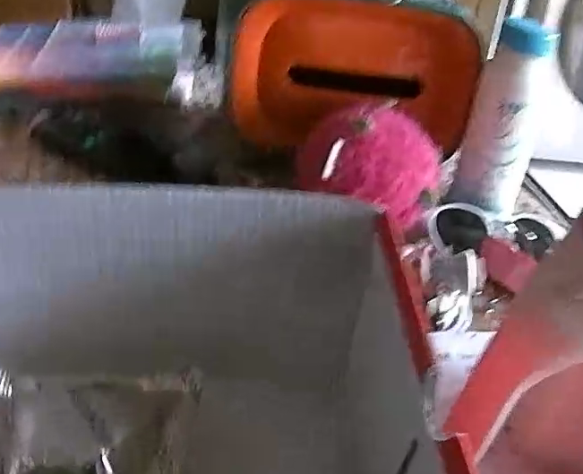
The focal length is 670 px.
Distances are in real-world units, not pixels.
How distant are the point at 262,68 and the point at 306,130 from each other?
59mm

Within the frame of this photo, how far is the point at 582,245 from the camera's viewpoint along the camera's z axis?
277 millimetres

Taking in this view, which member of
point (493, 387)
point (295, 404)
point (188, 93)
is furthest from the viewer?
point (188, 93)

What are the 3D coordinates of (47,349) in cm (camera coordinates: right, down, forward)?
(-12.4, 5.6, 32.3)

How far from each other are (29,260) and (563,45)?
174.3cm

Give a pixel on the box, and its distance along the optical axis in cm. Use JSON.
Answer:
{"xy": [73, 272], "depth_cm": 30.0}

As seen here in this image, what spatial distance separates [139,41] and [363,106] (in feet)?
0.82

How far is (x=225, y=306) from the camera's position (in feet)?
1.05

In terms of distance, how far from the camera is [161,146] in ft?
1.60

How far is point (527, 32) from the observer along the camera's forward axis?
0.44 meters

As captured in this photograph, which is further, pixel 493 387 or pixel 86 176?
pixel 86 176

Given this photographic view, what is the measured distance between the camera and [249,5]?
0.47 m

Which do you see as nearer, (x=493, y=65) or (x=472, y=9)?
(x=493, y=65)

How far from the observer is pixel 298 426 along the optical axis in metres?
0.33

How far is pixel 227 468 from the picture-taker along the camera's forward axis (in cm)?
30.3

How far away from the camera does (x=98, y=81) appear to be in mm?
564

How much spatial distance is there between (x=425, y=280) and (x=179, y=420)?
18.7 cm

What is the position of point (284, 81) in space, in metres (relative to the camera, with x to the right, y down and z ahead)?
(-0.003, -0.117, 0.495)
